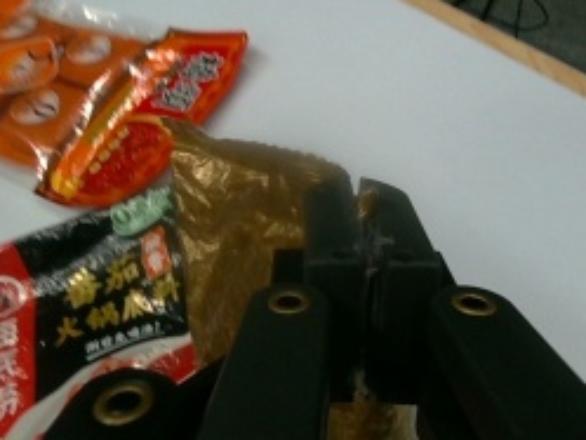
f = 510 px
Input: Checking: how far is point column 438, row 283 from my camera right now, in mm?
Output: around 79 millimetres
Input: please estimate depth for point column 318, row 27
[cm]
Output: around 43.3 centimetres
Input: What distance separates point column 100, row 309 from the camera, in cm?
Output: around 30.1 centimetres
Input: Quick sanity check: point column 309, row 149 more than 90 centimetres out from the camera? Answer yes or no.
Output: no
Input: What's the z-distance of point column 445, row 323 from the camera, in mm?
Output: around 70 millimetres
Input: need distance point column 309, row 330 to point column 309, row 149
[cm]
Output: around 30.6 centimetres
